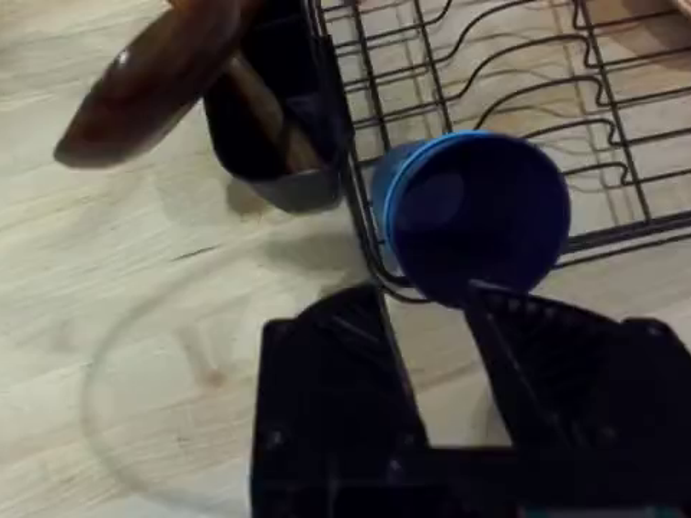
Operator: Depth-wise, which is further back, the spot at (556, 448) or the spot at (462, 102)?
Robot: the spot at (462, 102)
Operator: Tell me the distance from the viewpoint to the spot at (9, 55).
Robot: approx. 35.6cm
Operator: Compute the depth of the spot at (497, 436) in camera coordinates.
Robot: approx. 34.9cm
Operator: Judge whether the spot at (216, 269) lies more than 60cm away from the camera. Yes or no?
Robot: no
